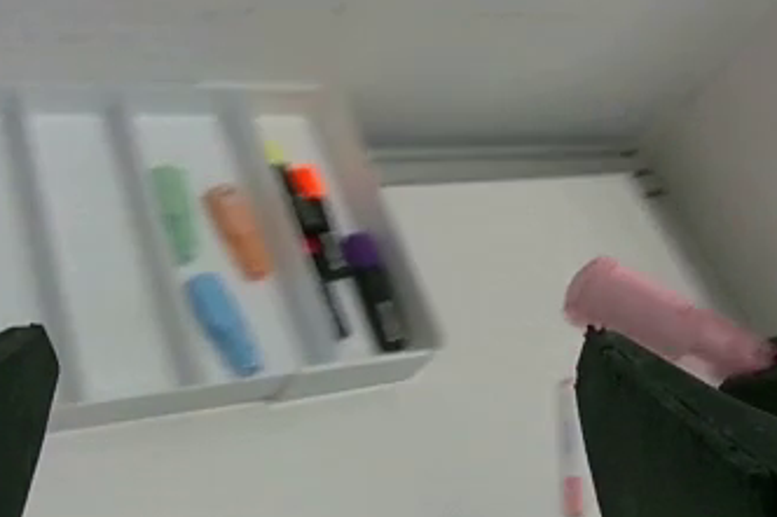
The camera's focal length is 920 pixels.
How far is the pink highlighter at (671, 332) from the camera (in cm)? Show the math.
Actual span ≈ 7.5 cm
Edge pixels: (571, 280), (748, 372)
Apparent span = √((748 - 571)² + (372 - 280)²) = 199 px
Depth = focal length × actual span / apparent span = 920 × 7.5 / 199 = 34.7 cm
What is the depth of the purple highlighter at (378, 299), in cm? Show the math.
Actual span ≈ 10.3 cm
Edge pixels: (355, 235), (396, 350)
Apparent span = √((396 - 355)² + (350 - 235)²) = 122 px
Depth = focal length × actual span / apparent span = 920 × 10.3 / 122 = 77.7 cm
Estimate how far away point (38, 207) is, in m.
0.657
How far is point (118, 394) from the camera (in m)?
0.609
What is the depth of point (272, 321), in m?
0.695
